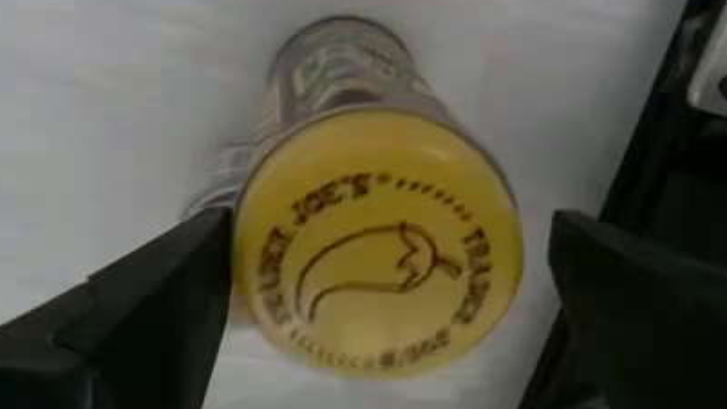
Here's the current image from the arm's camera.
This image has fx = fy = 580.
**Judging by the image, how wide do you think the yellow lid is (centimetres)?**
Roughly 4.6 centimetres.

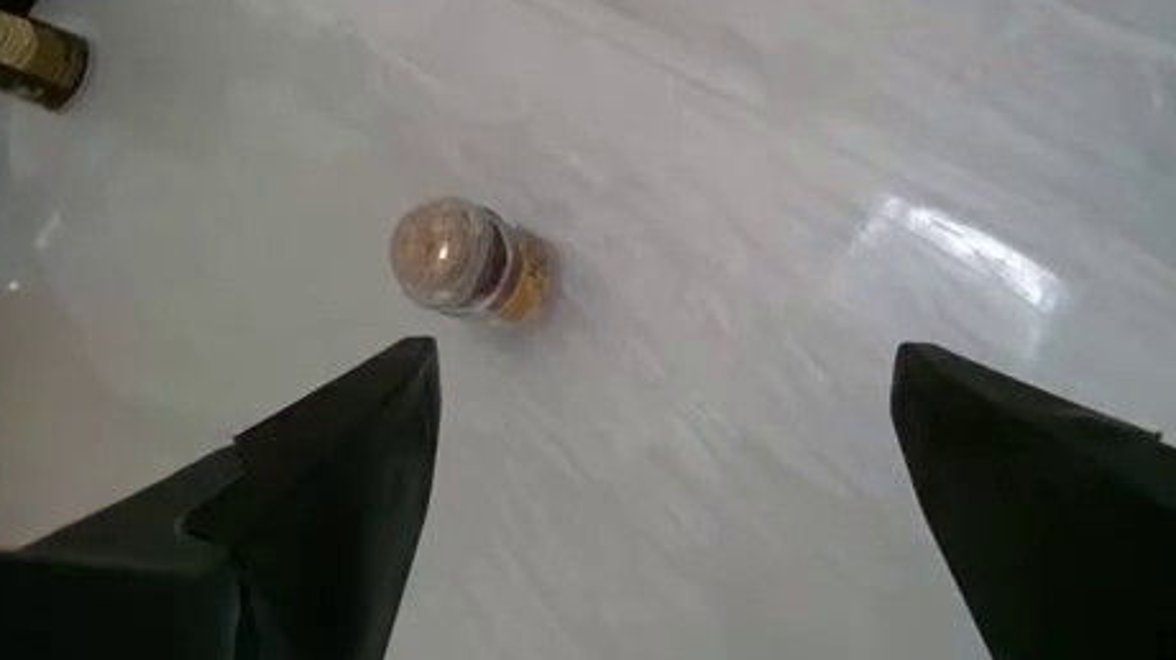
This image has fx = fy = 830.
**Judging by the image, how wide do you think the jar seen at <471, 264> is (centimetres)?**
Roughly 3.8 centimetres.

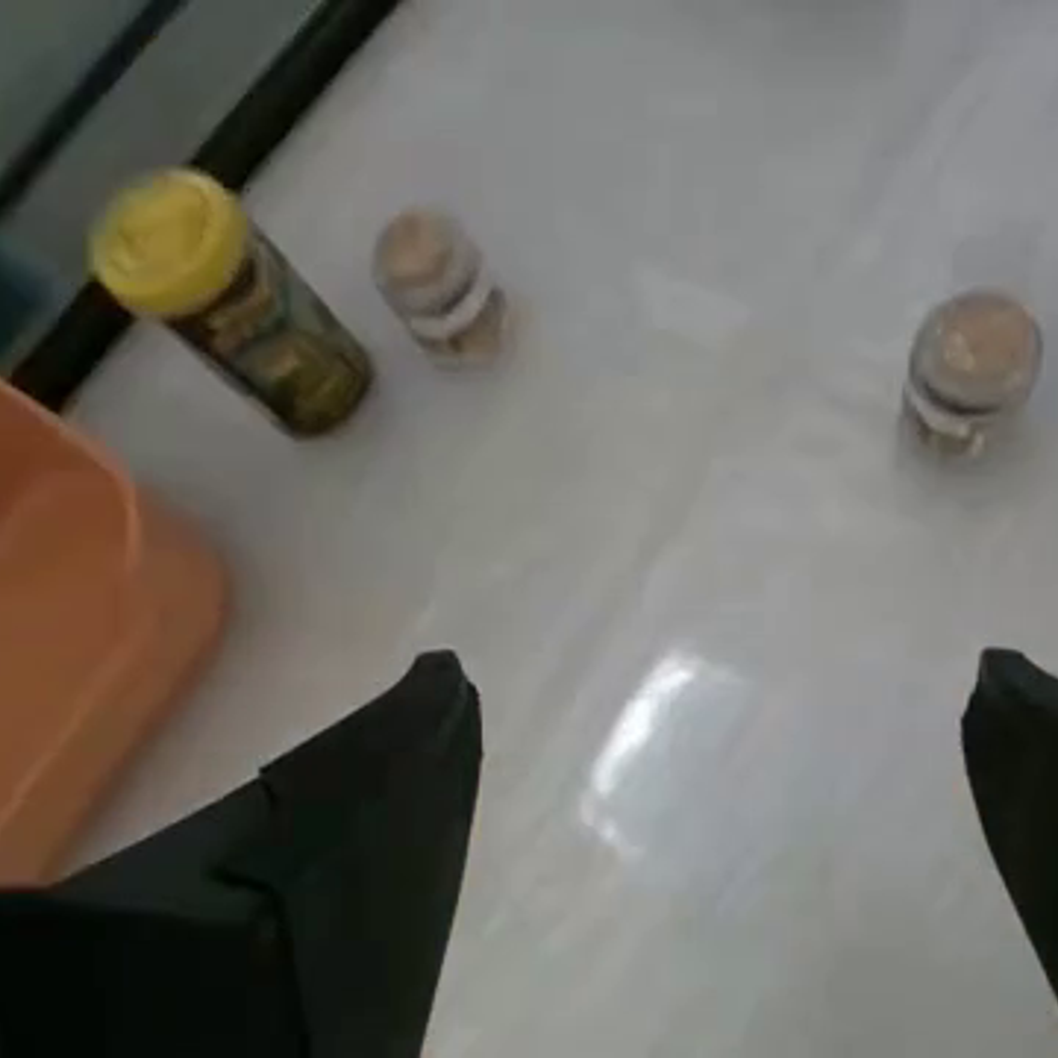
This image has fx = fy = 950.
**Judging by the image, how wide do you think the small jar seen at <436, 283> is (centimetres)?**
Roughly 3.8 centimetres.

